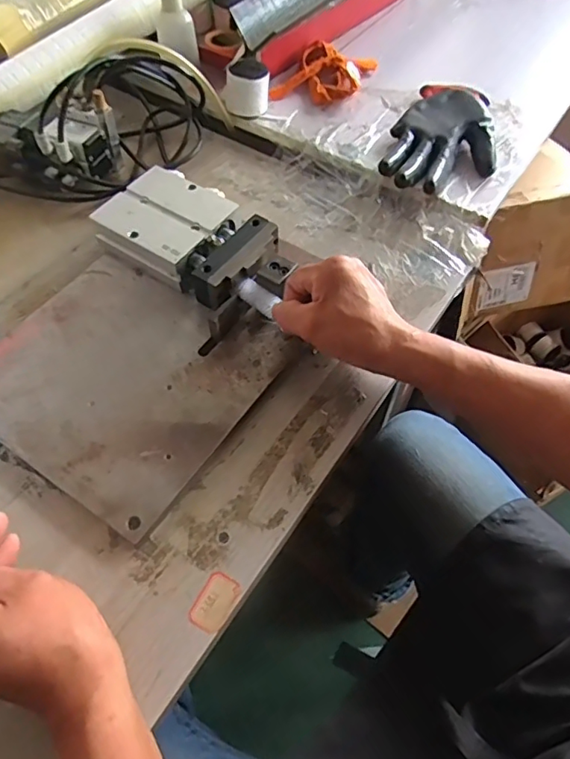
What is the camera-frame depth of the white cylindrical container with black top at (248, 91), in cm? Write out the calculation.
Edges: (248, 56), (248, 118)
True size parallel to the image plane: about 7.5 cm
Size in the image = 118 - 56 = 62 px
Focal length: about 530 px
Distance = focal length * true size / size in the image = 530 * 7.5 / 62 = 64.1 cm
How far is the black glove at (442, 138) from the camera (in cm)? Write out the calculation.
Edges: (379, 162), (496, 162)
True size parallel to the image plane: about 13.3 cm
Size in the image = 496 - 379 = 117 px
Distance = focal length * true size / size in the image = 530 * 13.3 / 117 = 60.2 cm
